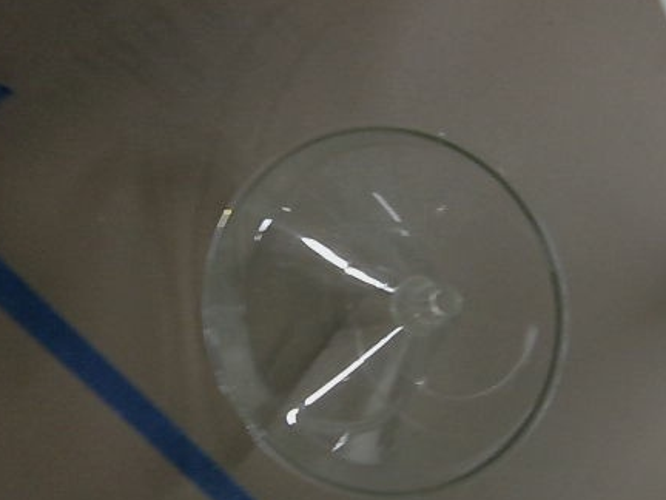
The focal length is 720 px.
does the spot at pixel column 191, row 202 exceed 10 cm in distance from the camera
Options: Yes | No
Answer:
Yes
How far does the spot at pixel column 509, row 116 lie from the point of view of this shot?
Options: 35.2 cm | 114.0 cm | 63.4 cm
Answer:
35.2 cm
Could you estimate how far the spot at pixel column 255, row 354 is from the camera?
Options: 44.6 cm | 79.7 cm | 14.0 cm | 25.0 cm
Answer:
25.0 cm
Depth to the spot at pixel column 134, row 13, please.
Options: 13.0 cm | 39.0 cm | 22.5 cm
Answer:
22.5 cm
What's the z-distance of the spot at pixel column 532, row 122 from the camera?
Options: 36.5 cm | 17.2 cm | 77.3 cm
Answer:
36.5 cm
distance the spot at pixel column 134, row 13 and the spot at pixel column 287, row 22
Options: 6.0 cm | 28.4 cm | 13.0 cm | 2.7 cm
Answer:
6.0 cm
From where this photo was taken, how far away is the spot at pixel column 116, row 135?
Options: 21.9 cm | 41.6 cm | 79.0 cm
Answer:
21.9 cm
